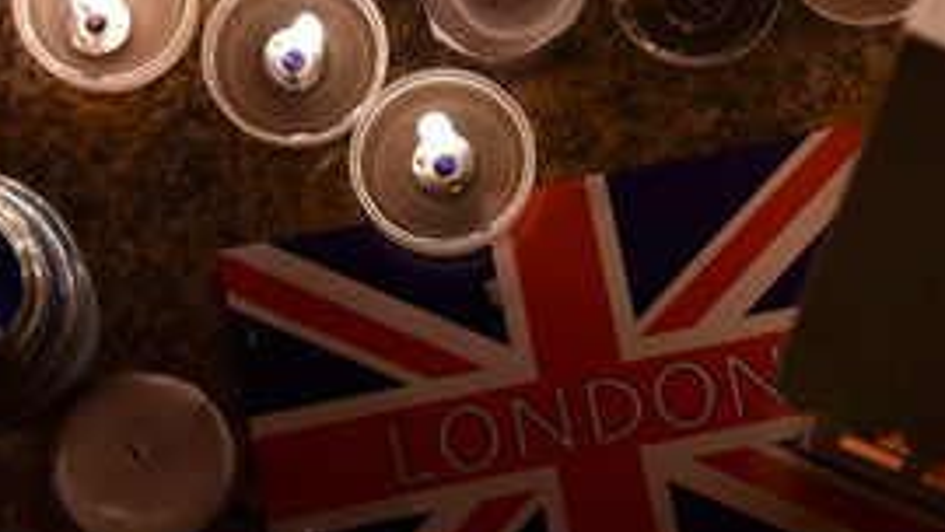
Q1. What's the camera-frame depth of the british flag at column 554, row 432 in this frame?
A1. 37.5 centimeters

